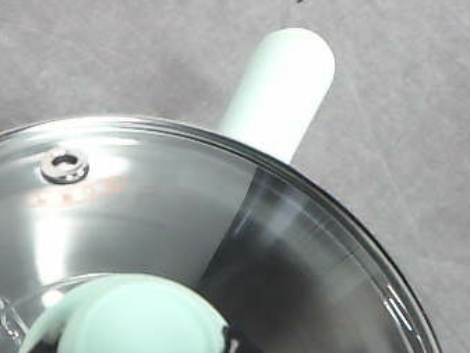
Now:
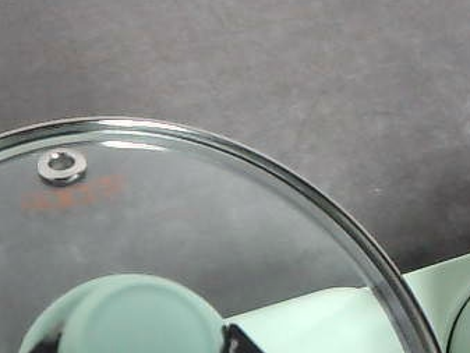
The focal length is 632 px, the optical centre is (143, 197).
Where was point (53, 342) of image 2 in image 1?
on the gripper
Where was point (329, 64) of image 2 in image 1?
out of view
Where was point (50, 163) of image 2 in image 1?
moved
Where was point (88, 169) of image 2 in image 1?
moved
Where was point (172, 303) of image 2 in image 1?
moved
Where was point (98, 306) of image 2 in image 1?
moved
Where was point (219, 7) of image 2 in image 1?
out of view
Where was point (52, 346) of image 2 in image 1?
on the gripper
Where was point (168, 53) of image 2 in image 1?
out of view
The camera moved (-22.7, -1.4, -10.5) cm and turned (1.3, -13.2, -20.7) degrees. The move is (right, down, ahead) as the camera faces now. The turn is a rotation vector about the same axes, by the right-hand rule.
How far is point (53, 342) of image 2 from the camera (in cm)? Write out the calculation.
In image 1: it moves with the camera, so can't triangulate
Depth ≈ 11.3 cm
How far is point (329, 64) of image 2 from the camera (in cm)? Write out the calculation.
In image 1: out of view, so can't triangulate
Depth ≈ 48.9 cm
